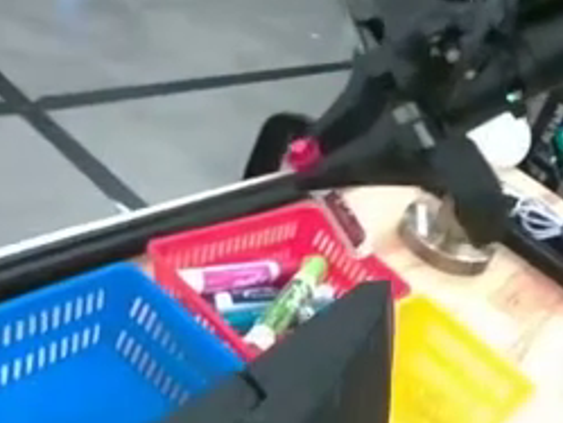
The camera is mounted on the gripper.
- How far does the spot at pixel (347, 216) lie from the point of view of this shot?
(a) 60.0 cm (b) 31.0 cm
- a
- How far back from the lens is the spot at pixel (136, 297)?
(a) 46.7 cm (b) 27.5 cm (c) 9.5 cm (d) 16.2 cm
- a
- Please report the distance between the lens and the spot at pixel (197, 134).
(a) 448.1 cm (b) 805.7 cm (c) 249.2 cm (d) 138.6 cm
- c
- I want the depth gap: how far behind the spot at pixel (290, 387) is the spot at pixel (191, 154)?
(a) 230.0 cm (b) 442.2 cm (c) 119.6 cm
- a
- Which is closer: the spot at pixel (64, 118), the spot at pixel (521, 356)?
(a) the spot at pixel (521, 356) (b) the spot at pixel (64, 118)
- a
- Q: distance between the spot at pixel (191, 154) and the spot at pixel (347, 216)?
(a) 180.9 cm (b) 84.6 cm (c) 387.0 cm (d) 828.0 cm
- a
